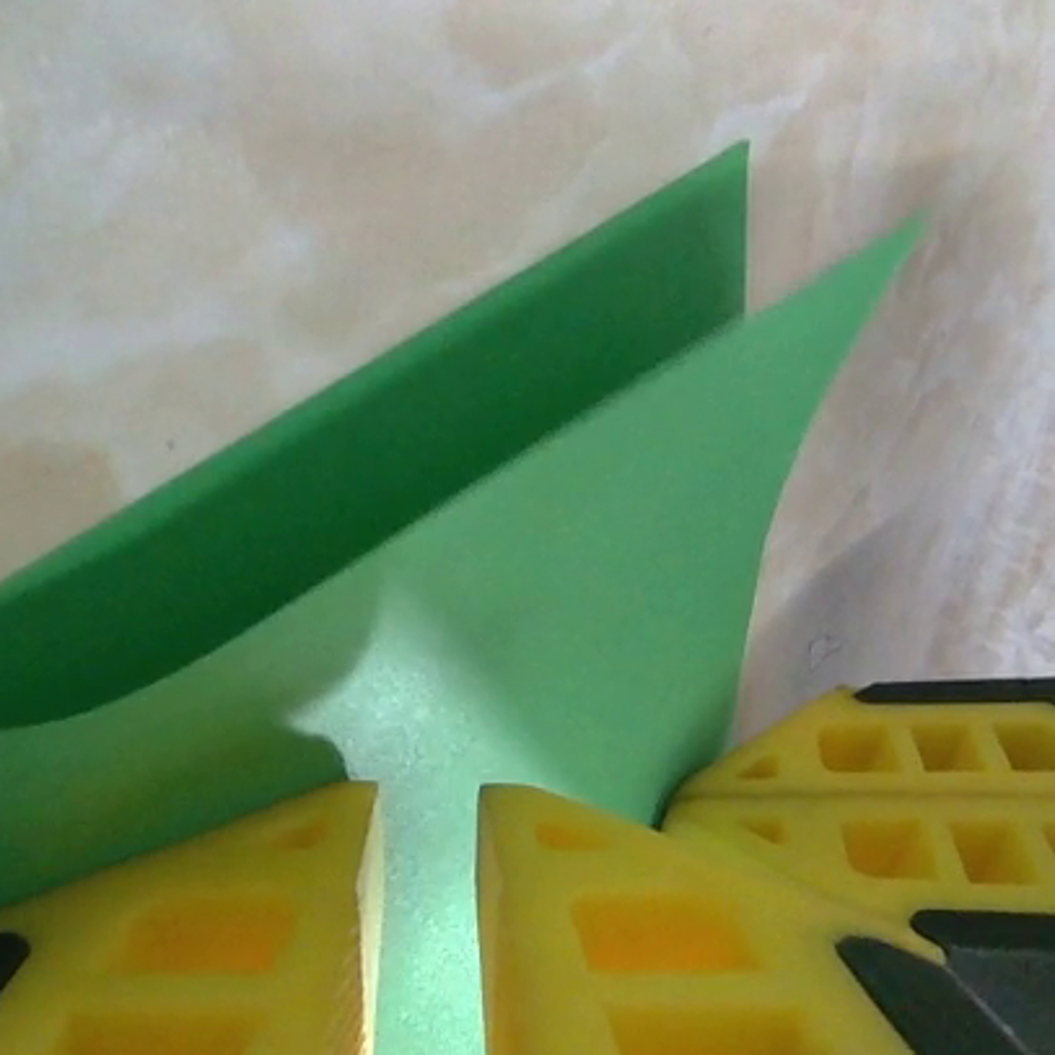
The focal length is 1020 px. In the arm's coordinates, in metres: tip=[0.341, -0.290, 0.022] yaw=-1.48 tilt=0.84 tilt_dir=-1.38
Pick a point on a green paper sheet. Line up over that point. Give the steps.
Green paper sheet: at (470, 574)
Where the gripper would land: (399, 812)
Gap right in the image: about 0.009 m
Gap up in the image: about 0.022 m
Image right, in the arm's axes = (cos(yaw), sin(yaw)) = (cos(-1.48), sin(-1.48)) = (0.091, -0.996)
Image up, in the arm's axes = (-sin(yaw), cos(yaw)) = (0.996, 0.091)
Move = gap right * image right + gap up * image up = 0.009 * (0.091, -0.996) + 0.022 * (0.996, 0.091) = (0.023, -0.007) m
New position = tip + move = (0.341, -0.290) + (0.023, -0.007) = (0.364, -0.297) m
Length of the move = sqrt(0.023^2 + (-0.007)^2) = 0.024 m
Already lined up (within 0.02 m)? 0.024 >= 0.02, so no
